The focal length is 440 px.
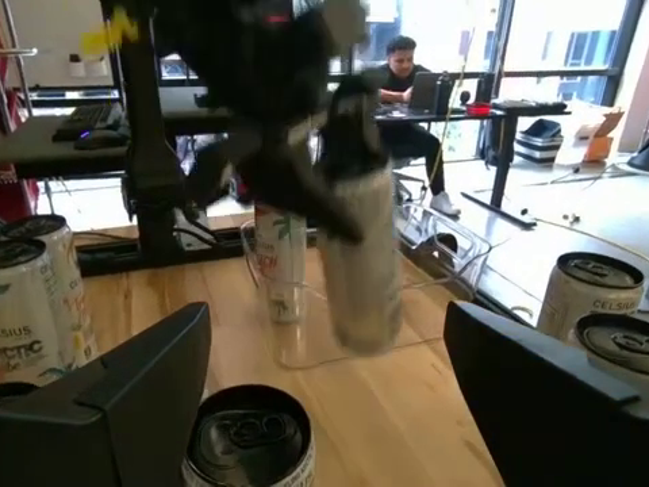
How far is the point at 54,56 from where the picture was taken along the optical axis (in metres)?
2.537

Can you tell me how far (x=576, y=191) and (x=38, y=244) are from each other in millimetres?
4296

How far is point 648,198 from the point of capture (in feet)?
12.380

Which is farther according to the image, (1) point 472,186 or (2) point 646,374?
(1) point 472,186

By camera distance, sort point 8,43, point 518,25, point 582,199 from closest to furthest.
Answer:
point 8,43 → point 582,199 → point 518,25

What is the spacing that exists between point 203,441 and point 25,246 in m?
0.258

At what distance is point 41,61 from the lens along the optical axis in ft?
8.297

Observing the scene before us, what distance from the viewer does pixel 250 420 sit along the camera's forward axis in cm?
18.8

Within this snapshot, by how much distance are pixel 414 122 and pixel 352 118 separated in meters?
2.426

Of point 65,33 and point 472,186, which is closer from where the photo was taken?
point 65,33

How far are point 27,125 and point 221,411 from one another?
1469 millimetres

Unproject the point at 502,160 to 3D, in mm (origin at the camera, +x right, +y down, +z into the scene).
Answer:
(1319, -621, 3368)

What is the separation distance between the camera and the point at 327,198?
10.40 inches

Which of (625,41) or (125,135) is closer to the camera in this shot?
(125,135)

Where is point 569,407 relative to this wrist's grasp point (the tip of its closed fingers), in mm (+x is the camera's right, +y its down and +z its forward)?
(34, 6, -41)

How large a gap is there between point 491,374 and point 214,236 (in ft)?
2.078

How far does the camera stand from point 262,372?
440 millimetres

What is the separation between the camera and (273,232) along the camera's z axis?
46.3 cm

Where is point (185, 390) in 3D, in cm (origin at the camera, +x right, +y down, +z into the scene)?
(-2.8, 2.9, 8.6)

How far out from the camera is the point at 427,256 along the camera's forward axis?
65.8 cm

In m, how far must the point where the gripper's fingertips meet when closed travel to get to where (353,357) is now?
0.373

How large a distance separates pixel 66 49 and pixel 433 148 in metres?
2.440

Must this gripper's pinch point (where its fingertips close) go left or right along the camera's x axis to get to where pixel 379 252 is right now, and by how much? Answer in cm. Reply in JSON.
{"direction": "right", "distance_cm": 3.0}

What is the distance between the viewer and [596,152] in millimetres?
4663

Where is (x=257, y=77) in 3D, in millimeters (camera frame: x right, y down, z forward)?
(-42, -102, 268)

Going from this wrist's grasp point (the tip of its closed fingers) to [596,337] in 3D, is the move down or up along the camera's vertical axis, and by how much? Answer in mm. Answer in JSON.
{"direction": "down", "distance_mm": 34}

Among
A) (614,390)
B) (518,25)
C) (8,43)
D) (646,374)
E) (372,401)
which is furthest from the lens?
(518,25)
